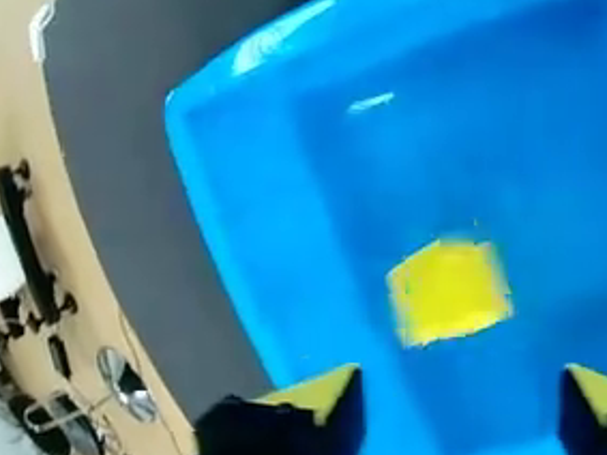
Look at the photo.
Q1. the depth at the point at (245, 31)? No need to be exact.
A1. 8 inches

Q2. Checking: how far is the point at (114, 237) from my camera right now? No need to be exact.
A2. 12 inches

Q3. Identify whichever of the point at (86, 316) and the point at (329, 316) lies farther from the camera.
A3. The point at (86, 316)

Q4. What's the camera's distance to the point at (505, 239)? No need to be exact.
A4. 7 inches

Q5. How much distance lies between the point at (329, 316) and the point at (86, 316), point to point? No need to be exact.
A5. 61 inches

